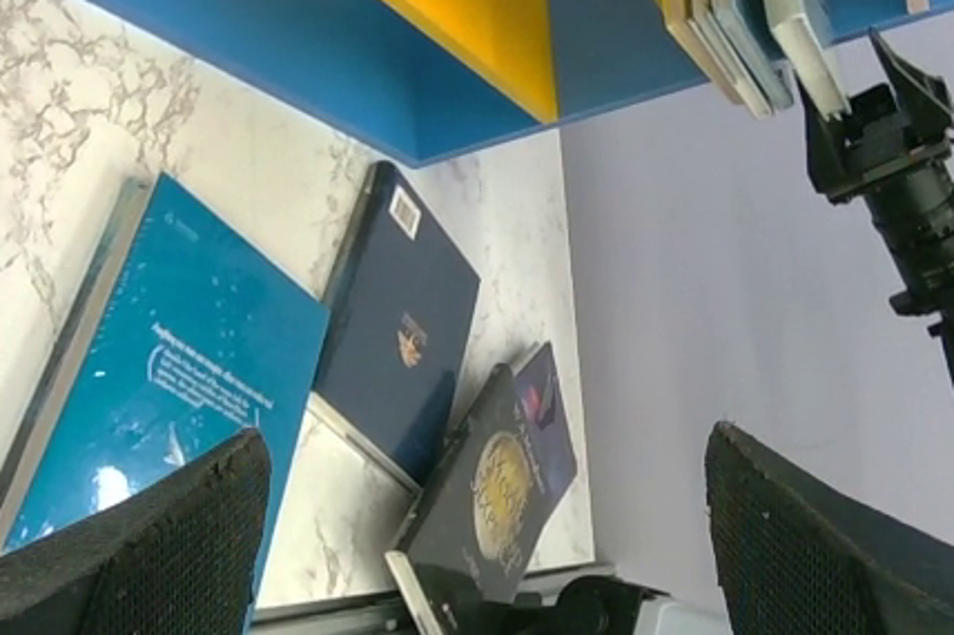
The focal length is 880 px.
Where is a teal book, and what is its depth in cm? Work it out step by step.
Position in the image: (190, 342)
Endpoints: (51, 356), (290, 456)
Apparent size = sqrt((290 - 51)**2 + (456 - 356)**2) = 259 px
True size ~ 14.7 cm
Distance from the camera = focal length * true size / apparent size = 880 * 14.7 / 259 = 49.9 cm
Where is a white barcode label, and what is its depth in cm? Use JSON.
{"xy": [402, 208], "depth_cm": 68.9}
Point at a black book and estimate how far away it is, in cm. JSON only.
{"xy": [466, 538], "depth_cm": 65.0}
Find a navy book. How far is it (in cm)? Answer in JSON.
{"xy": [402, 292], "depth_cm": 67.0}
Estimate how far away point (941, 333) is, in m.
0.591
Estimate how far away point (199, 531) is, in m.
0.115
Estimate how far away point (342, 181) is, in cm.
65.9
